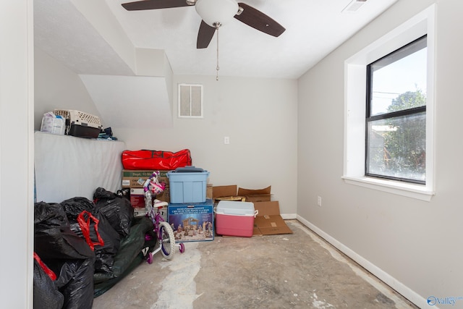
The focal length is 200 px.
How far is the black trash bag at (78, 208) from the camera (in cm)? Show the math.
Endpoints: (66, 216), (93, 202)
Real span ≈ 24.8 cm
Apparent span = √((93 - 66)² + (216 - 202)²) = 30 px
Depth = focal length × real span / apparent span = 200 × 24.8 / 30 = 165.3 cm
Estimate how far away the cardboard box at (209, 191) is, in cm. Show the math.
Endpoints: (209, 183), (209, 198)
Real span ≈ 21.3 cm
Apparent span = 198 - 183 = 15 px
Depth = focal length × real span / apparent span = 200 × 21.3 / 15 = 284.0 cm
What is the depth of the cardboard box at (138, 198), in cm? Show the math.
Endpoints: (137, 188), (137, 208)
Real span ≈ 27.4 cm
Apparent span = 208 - 188 = 20 px
Depth = focal length × real span / apparent span = 200 × 27.4 / 20 = 274.0 cm
